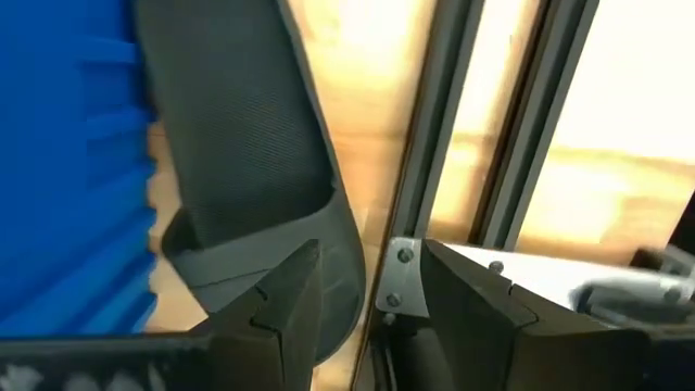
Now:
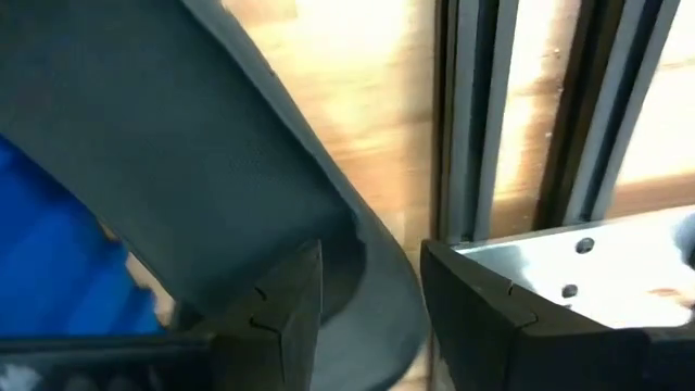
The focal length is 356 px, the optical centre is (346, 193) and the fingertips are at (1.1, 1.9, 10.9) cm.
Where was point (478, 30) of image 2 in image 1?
[440, 82]
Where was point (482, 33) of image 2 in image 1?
[443, 85]
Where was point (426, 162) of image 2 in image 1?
[393, 171]
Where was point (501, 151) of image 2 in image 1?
[443, 174]
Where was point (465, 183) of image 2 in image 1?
[415, 187]
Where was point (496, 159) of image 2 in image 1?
[439, 178]
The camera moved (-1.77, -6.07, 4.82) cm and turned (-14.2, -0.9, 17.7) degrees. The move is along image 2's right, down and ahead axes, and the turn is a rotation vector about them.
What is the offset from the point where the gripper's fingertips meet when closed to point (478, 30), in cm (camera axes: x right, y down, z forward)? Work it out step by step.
Match in image 1: (440, 82)
Lens distortion: small
With the camera's turn undone = (440, 82) rotated by (14.2, 0.9, -17.7) degrees = (400, -54)
Parallax in y = -54 − 30 = -84 px
Pixels from centre = -54 − 193 = -247 px
Depth = (focal length × move down − pixels from centre × move ahead) ÷ parallax = (356 × (-6.07) − (-247) × 4.82) ÷ (-84) = (-2160.92 − (-1190.54)) ÷ (-84) = -970.38 ÷ (-84) = 11.6 cm
Right of the camera = (x − centre x) × depth ÷ focal length = (478 − 346) × 11.6 ÷ 356 = 4.3 cm
Down from the camera = (y − centre y) × depth ÷ focal length = (30 − 193) × 11.6 ÷ 356 = -5.3 cm
From the fingertips = (right, down, depth) − fingertips = (4.3, -5.3, 11.6) − (1.1, 1.9, 10.9) = (3.2, -7.2, 0.7) cm
Between the fingers? no
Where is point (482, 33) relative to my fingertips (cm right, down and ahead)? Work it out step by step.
Match in image 1: (443, 85)
Lens distortion: small
With the camera's turn undone = (443, 85) rotated by (14.2, 0.9, -17.7) degrees = (405, -51)
Parallax in y = -51 − 33 = -84 px
Pixels from centre = -51 − 193 = -244 px
Depth = (focal length × move down − pixels from centre × move ahead) ÷ parallax = (356 × (-6.07) − (-244) × 4.82) ÷ (-84) = (-2160.92 − (-1176.08)) ÷ (-84) = -984.84 ÷ (-84) = 11.7 cm
Right of the camera = (x − centre x) × depth ÷ focal length = (482 − 346) × 11.7 ÷ 356 = 4.5 cm
Down from the camera = (y − centre y) × depth ÷ focal length = (33 − 193) × 11.7 ÷ 356 = -5.3 cm
From the fingertips = (right, down, depth) − fingertips = (4.5, -5.3, 11.7) − (1.1, 1.9, 10.9) = (3.4, -7.2, 0.8) cm
Between the fingers? no
